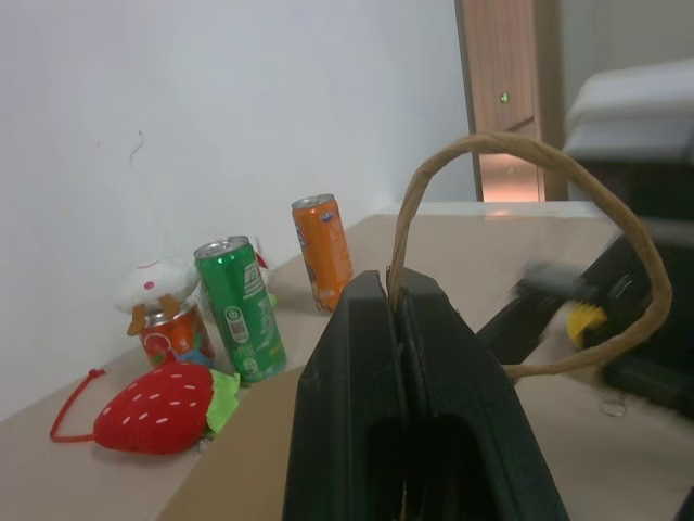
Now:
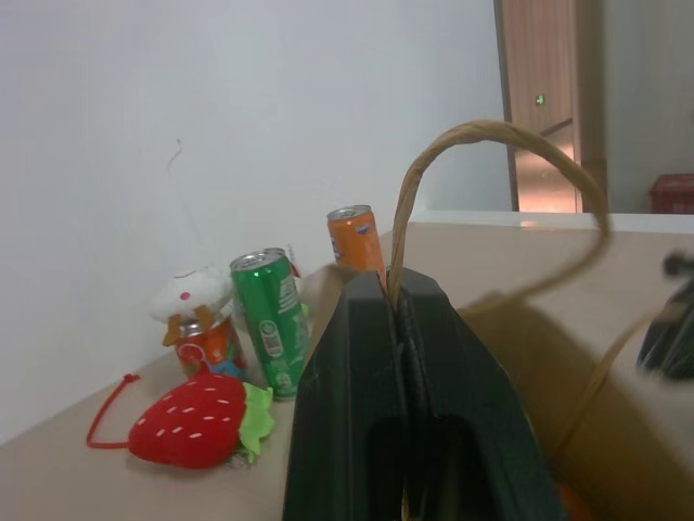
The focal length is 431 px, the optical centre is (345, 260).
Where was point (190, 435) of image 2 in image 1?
[156, 421]
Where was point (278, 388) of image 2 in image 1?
[245, 373]
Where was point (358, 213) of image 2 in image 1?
[322, 201]
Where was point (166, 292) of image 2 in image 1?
[129, 282]
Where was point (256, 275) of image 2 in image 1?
[220, 261]
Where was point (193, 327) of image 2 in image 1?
[158, 316]
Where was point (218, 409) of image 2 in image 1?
[184, 395]
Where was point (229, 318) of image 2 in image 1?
[194, 307]
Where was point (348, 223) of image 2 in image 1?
[312, 211]
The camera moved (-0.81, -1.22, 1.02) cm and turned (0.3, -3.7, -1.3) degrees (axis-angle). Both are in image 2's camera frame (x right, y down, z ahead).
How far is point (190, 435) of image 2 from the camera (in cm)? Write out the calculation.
In image 1: (156, 421)
Lens distortion: small
Without the rotation = (156, 421) rotated by (-0.3, 3.7, 1.3) degrees = (184, 415)
Parallax in y = 415 - 435 = -20 px
Pixels from centre = 415 - 260 = 155 px
Depth = (focal length * move down - pixels from centre * move ahead) / parallax = (431 * (-1.22) - 155 * 1.02) / (-20) = (-525.82 - 158.1) / (-20) = -683.92 / (-20) = 34.2 cm
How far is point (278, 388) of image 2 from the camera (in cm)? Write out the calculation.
In image 1: (245, 373)
Lens distortion: small
Without the rotation = (245, 373) rotated by (-0.3, 3.7, 1.3) degrees = (271, 372)
Parallax in y = 372 - 388 = -16 px
Pixels from centre = 372 - 260 = 112 px
Depth = (focal length * move down - pixels from centre * move ahead) / parallax = (431 * (-1.22) - 112 * 1.02) / (-16) = (-525.82 - 114.24) / (-16) = -640.06 / (-16) = 40.0 cm
